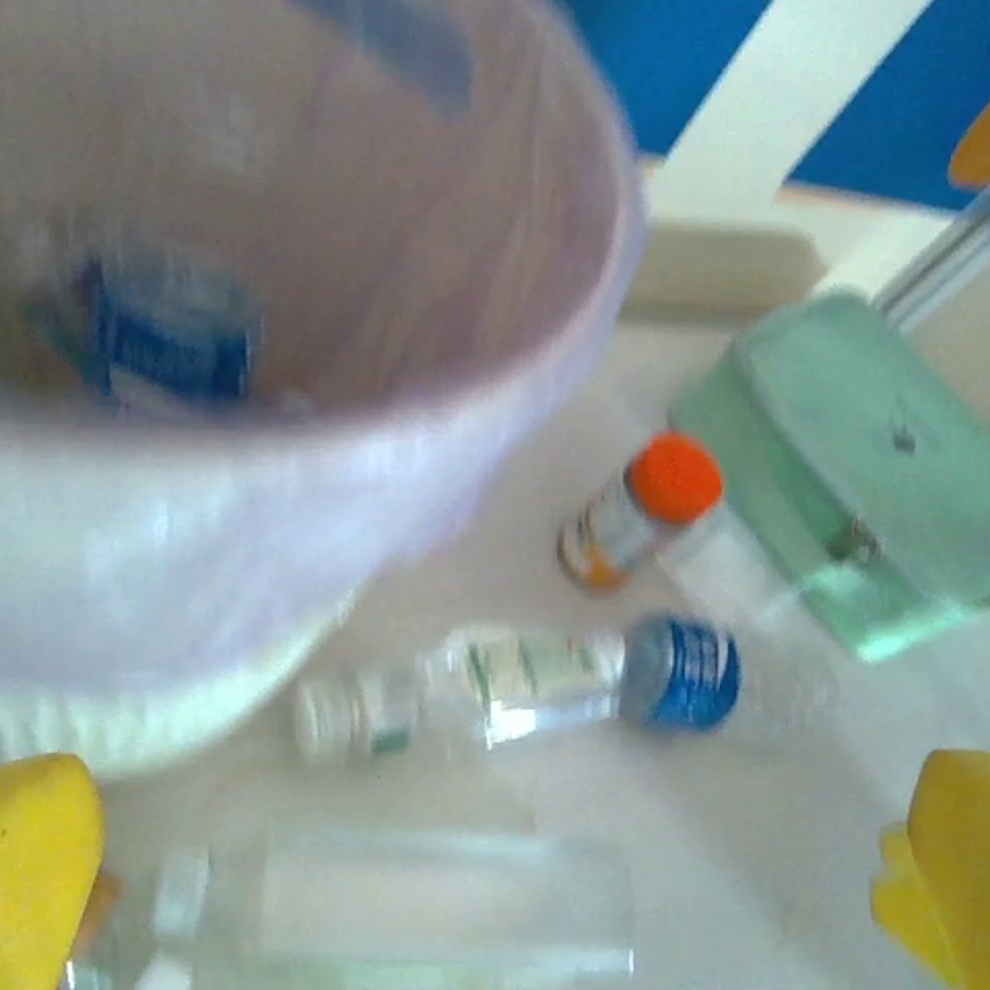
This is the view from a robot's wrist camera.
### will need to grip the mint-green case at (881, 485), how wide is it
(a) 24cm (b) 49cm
a

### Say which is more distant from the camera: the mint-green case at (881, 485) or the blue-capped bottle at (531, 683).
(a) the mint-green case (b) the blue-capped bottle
a

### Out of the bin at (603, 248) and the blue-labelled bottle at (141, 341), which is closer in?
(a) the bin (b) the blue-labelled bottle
a

